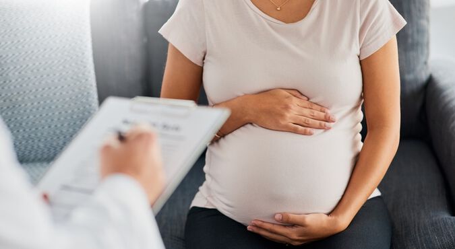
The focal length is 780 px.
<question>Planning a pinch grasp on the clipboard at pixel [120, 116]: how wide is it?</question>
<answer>approx. 0.19m</answer>
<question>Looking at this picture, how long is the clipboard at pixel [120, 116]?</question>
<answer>approx. 0.31m</answer>
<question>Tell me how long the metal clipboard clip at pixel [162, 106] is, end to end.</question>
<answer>approx. 0.10m</answer>
